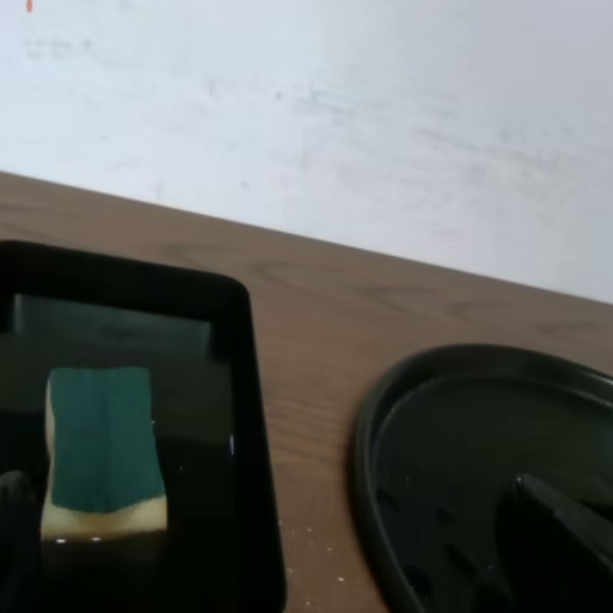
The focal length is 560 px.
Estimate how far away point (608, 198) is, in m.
0.606
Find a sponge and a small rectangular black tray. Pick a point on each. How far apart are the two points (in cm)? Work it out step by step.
Sponge: at (106, 487), depth ≈ 24.8 cm
Small rectangular black tray: at (46, 307), depth ≈ 39.9 cm
Gap in the image plane ≈ 11.9 cm
Depth gap = 39.9 − 24.8 = 15.1 cm
Distance = √(gap in the image plane² + depth gap²) = √(11.9² + 15.1²) = 19.2 cm
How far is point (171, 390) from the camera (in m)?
0.356
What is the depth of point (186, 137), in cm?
55.2
